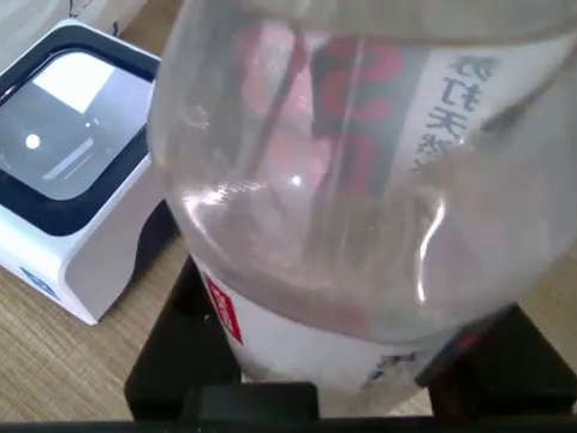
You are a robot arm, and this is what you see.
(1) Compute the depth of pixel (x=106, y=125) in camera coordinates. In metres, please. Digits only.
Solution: 0.170
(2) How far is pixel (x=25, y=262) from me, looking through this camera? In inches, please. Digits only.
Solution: 6.0
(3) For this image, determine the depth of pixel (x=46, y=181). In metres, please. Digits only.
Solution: 0.155
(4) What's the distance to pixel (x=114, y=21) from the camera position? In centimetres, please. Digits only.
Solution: 25.9
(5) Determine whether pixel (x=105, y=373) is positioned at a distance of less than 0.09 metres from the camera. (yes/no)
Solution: no
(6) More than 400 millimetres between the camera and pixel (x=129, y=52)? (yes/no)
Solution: no
